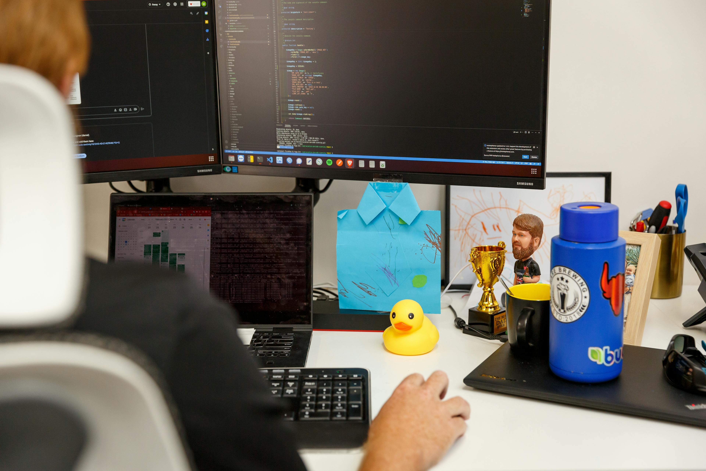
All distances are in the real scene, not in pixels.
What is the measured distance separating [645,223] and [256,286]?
30.2 inches

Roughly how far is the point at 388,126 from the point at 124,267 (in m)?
0.68

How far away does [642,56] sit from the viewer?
1.12 m

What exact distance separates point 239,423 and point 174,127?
0.77 metres

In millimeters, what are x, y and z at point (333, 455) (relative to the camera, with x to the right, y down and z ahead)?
(-22, 247, 628)

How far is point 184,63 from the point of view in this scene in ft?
3.30

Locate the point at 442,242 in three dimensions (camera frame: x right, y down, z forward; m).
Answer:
(0.19, 0.02, 1.18)

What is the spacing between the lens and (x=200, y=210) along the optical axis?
103cm

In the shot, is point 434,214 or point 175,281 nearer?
point 175,281

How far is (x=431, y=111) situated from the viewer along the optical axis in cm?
95

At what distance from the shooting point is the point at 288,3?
962 millimetres

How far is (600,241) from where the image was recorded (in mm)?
705

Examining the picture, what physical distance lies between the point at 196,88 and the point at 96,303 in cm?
78

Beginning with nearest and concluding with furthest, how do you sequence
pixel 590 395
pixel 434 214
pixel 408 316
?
pixel 590 395, pixel 408 316, pixel 434 214

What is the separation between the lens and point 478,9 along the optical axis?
0.88 meters

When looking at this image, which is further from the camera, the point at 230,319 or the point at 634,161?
the point at 634,161

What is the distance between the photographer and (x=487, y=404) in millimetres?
727

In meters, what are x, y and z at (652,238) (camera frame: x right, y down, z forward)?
(0.49, 0.01, 0.92)

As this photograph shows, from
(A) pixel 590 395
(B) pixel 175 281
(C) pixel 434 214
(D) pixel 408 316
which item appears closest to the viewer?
(B) pixel 175 281

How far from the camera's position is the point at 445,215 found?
1173 millimetres

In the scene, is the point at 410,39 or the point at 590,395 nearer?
the point at 590,395

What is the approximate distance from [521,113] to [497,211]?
0.30 meters

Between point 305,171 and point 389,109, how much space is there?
198mm
